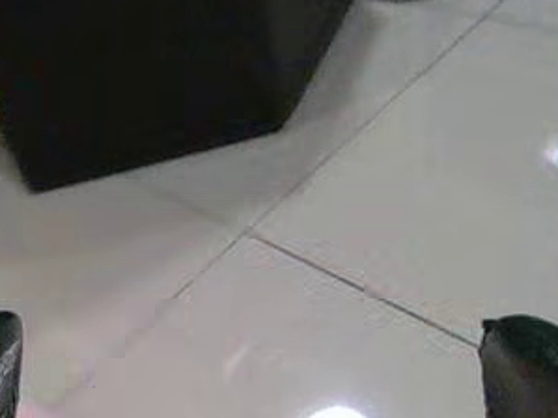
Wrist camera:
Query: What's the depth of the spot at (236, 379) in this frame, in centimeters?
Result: approximately 75 centimeters
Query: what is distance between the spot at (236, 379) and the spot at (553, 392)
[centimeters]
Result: approximately 69 centimeters
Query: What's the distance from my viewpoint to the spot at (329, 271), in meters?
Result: approximately 0.84 meters
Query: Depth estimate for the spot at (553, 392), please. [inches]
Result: approximately 3 inches
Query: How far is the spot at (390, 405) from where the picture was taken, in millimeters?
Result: approximately 705 millimeters
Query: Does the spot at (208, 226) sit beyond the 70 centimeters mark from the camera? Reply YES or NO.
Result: YES
